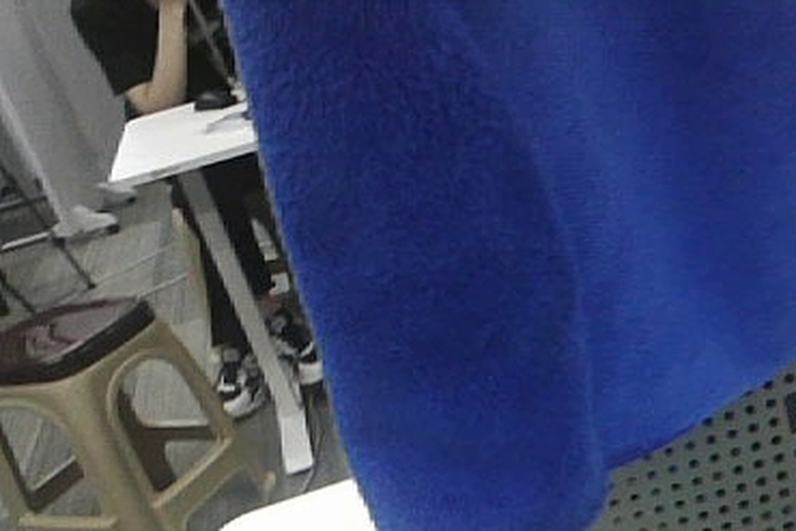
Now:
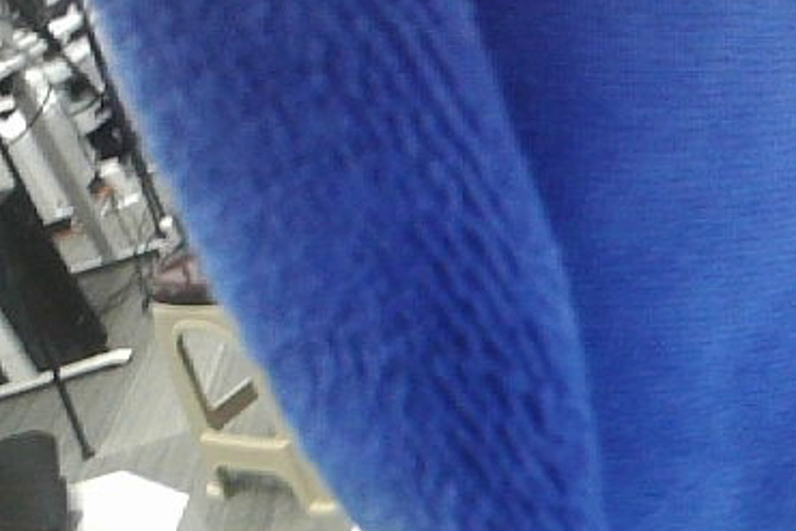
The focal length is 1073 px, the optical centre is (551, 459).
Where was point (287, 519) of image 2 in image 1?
out of view
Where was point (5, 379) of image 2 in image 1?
out of view
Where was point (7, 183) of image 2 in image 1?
out of view
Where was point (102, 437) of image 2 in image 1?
out of view
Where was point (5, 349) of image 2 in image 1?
out of view
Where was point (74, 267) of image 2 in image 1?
out of view
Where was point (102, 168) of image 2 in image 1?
out of view
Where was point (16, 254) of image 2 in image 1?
out of view
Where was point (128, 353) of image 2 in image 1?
out of view
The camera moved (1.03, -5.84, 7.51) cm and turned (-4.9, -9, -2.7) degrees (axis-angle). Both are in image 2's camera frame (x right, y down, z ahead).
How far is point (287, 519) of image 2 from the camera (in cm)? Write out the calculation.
Match in image 1: out of view, so can't triangulate
Estimated depth ≈ 186.3 cm
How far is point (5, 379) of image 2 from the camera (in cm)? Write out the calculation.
Match in image 1: out of view, so can't triangulate
Estimated depth ≈ 277.8 cm
